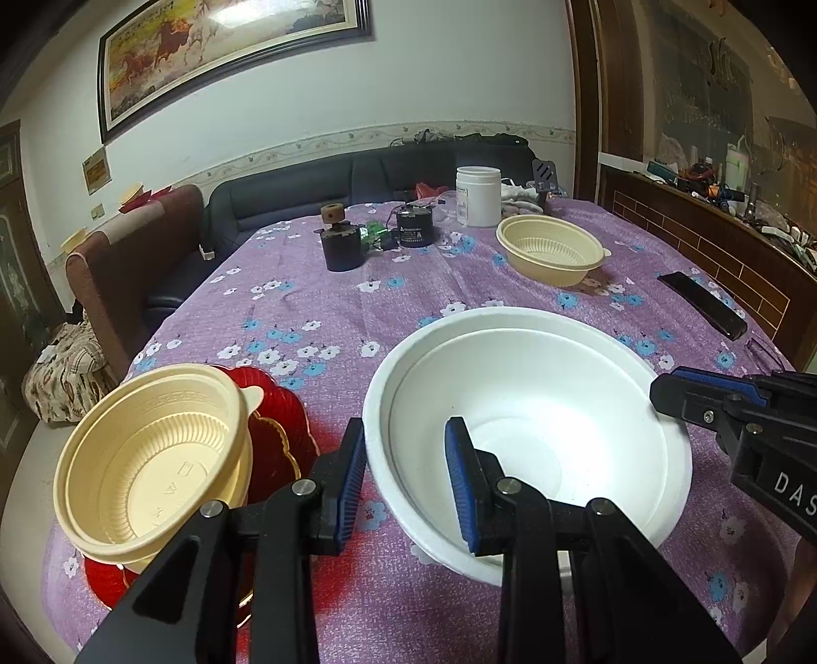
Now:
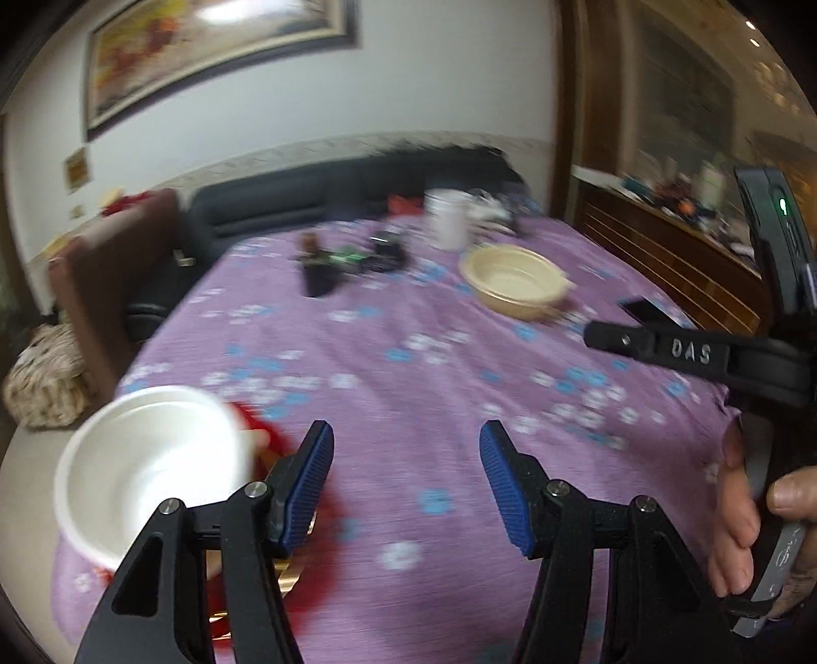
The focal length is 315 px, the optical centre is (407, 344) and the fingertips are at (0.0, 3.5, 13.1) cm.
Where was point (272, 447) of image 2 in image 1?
[285, 420]
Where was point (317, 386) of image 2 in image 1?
[340, 355]
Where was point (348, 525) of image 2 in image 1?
[374, 511]
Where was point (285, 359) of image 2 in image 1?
[305, 331]
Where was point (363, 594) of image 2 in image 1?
[386, 595]
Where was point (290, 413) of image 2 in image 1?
[309, 383]
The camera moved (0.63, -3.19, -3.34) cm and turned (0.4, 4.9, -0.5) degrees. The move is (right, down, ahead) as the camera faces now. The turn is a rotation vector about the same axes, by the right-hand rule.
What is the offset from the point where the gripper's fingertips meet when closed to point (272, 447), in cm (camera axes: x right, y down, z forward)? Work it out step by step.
Match in image 1: (285, 420)
Lens distortion: too large to triangulate
Depth by eye ≈ 20.5 cm
Right of the camera ≈ -9.8 cm
Down from the camera ≈ 7.5 cm
From the fingertips = (right, down, depth) - fingertips = (-9.8, 7.5, 20.5) - (0.0, 3.5, 13.1) = (-9.8, 4.0, 7.4) cm
Between the fingers? no
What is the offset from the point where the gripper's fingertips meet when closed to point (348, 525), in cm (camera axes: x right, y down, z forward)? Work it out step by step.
Match in image 1: (374, 511)
Lens distortion: too large to triangulate
Depth by eye ≈ 20.0 cm
Right of the camera ≈ -4.3 cm
Down from the camera ≈ 13.3 cm
From the fingertips = (right, down, depth) - fingertips = (-4.3, 13.3, 20.0) - (0.0, 3.5, 13.1) = (-4.3, 9.8, 6.9) cm
Between the fingers? no
